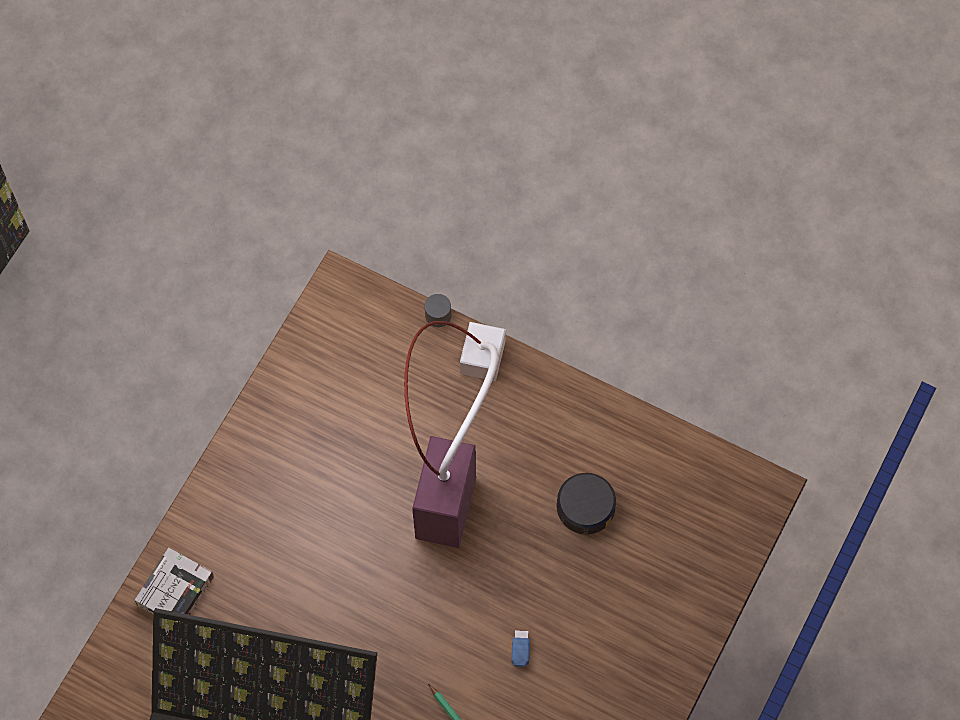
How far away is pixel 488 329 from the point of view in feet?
10.450

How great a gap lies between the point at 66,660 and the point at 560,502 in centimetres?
120.4

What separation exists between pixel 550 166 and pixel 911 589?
1.083 m

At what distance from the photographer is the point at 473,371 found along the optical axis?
125.44 inches

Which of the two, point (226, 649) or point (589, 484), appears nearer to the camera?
point (226, 649)

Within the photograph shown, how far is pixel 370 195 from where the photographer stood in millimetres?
4232

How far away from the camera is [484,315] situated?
4129mm

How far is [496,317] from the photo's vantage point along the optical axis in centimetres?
412.7

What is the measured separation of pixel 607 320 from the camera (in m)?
4.124

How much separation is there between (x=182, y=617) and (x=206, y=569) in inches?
7.21

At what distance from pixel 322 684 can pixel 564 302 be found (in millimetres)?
1397

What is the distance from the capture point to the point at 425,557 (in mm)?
3097

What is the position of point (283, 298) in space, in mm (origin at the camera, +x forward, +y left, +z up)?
(4145, 378, 118)

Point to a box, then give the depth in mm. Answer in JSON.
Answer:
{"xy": [174, 584], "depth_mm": 3055}

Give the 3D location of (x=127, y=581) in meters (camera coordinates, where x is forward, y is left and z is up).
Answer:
(3.085, 0.505, -0.317)

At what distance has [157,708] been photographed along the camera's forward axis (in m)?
2.992

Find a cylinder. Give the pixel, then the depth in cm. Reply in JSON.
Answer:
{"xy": [437, 309], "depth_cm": 321.1}

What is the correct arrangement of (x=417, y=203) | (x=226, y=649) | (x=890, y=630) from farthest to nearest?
1. (x=417, y=203)
2. (x=890, y=630)
3. (x=226, y=649)
